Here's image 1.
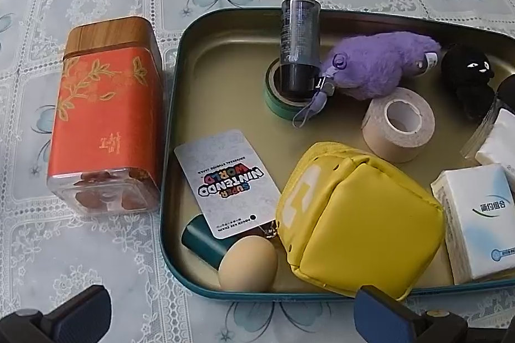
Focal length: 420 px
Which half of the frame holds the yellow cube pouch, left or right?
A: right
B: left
A: right
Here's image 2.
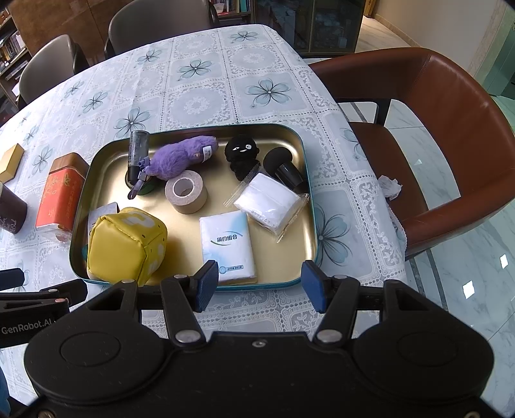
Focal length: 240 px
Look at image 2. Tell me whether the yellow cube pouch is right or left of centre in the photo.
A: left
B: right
A: left
